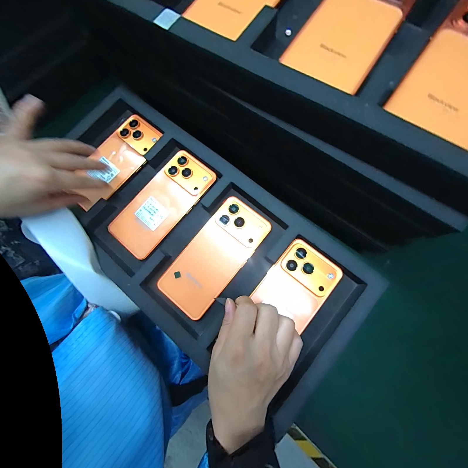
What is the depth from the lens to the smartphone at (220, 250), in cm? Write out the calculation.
Opposite edges: (252, 209), (174, 304)
Physical size across the line of sight ≈ 16.6 cm
Size in pixels = √((252 - 174)² + (304 - 209)²) = 123 px
Focal length ≈ 200 px
Depth = focal length · physical size / size in pixels = 200 · 16.6 / 123 = 27.0 cm
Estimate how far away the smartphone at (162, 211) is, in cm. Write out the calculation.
Opposite edges: (201, 162), (123, 246)
Physical size across the line of sight ≈ 16.7 cm
Size in pixels = √((201 - 123)² + (246 - 162)²) = 115 px
Depth = focal length · physical size / size in pixels = 200 · 16.7 / 115 = 29.0 cm
